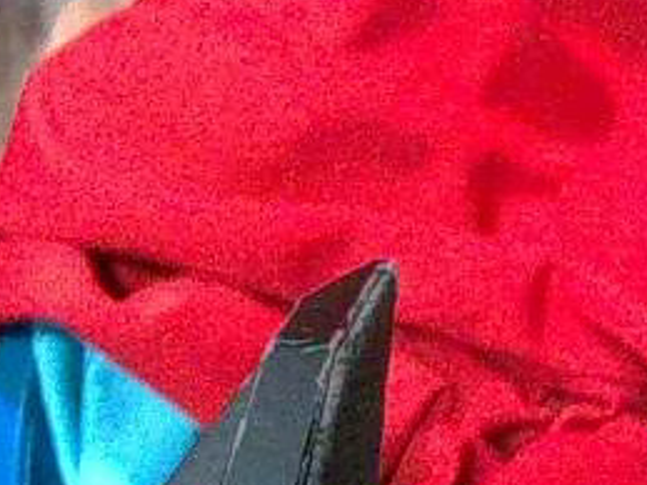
### Work out how far the surface at (316, 96) is from the camera's viewpoint. Use a full sentence.
The photo places the surface at (316, 96) at a depth of 272 mm.

### the depth at the surface at (378, 121)? Use a full sentence.
The scene depth at the surface at (378, 121) is 274 mm.

### Quick one: depth of the surface at (151, 338)? Use a full sentence.
The surface at (151, 338) lies at roughly 247 mm from the camera.

### What is the Euclidean distance between the surface at (316, 96) and the surface at (151, 338)? Use a full sentence.
The distance separating the surface at (316, 96) and the surface at (151, 338) is roughly 76 mm.

### Guess how far the surface at (618, 143) is from the lens. Use a full sentence.
Relative to the camera, the surface at (618, 143) sits at a depth of 284 mm.

### Give me the direct distance from the surface at (116, 311) to the surface at (378, 121). Use a full sentence.
The surface at (116, 311) and the surface at (378, 121) are 82 mm apart.

